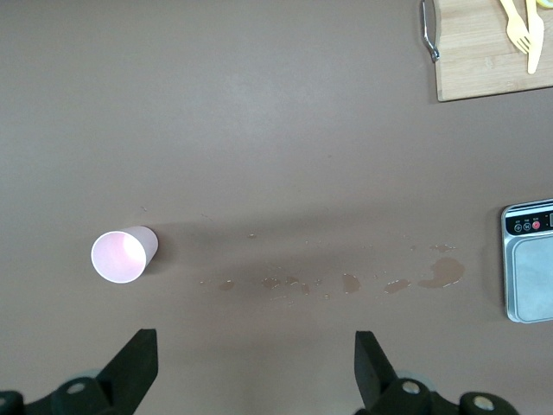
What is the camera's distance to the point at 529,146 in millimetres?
532

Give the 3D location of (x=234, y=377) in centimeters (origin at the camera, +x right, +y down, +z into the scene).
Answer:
(-8.0, 29.7, 59.7)

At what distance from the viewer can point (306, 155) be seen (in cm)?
53.0

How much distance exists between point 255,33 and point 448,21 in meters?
0.287

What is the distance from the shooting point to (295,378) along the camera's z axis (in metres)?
0.599

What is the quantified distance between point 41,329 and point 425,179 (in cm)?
70.0

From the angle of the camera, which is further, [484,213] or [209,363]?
[209,363]

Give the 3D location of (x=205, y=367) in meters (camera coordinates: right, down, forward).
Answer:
(-0.132, 0.278, 0.593)

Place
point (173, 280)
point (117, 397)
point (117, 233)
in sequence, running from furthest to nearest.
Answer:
point (173, 280) → point (117, 233) → point (117, 397)

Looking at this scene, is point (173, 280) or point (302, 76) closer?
point (302, 76)

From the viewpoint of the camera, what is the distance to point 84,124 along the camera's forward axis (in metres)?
0.516

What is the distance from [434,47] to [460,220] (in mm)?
276

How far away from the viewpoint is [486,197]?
54.6cm

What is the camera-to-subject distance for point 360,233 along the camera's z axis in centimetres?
55.4

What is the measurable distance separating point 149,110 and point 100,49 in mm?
110

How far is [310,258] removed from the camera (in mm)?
560

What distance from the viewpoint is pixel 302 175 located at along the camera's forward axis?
1.758 ft

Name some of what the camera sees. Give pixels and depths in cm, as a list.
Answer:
- cup (124, 255): 53.4 cm
